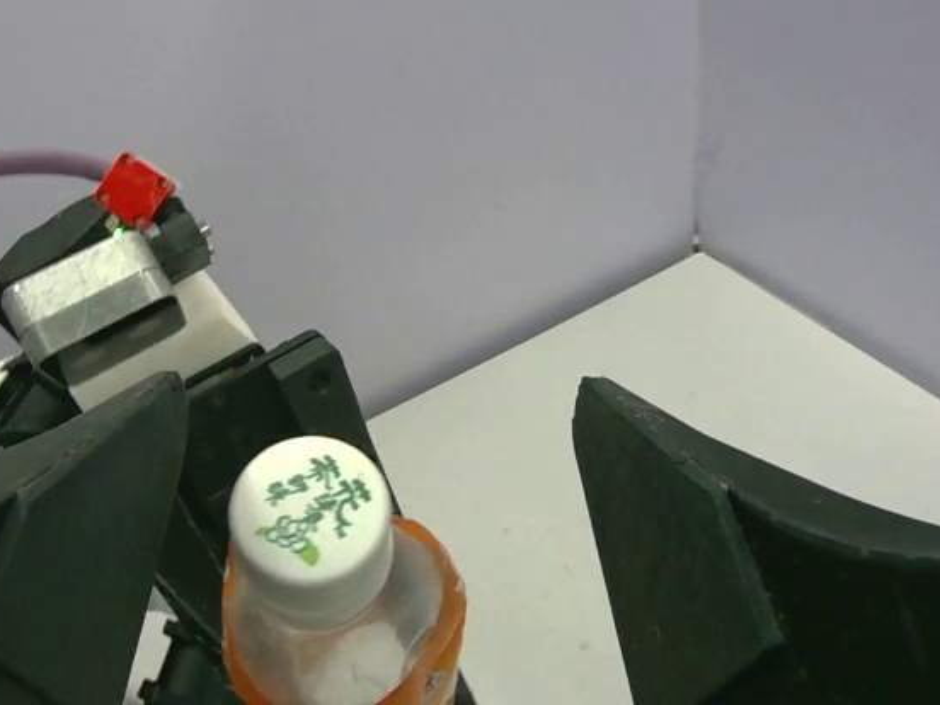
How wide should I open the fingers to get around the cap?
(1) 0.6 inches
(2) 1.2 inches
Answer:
(2) 1.2 inches
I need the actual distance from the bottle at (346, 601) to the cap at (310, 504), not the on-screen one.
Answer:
0.7 inches
